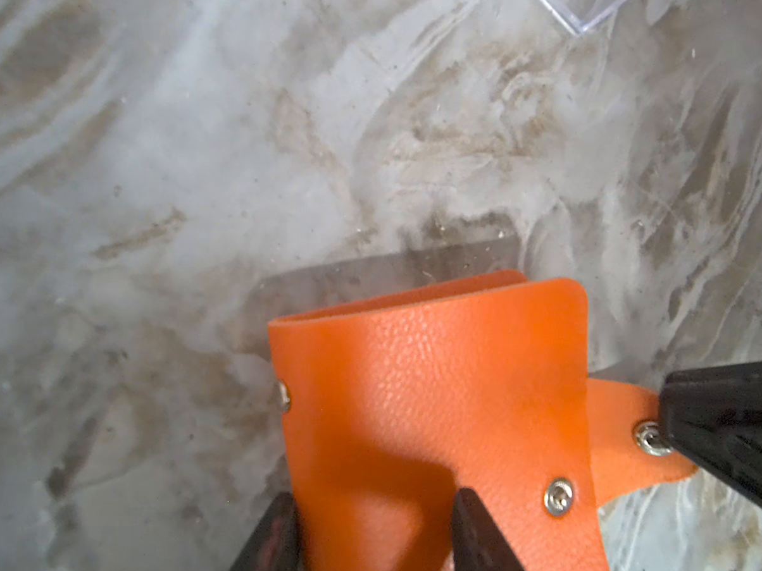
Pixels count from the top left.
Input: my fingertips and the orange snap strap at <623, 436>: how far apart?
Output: I'd put it at 2.8 in.
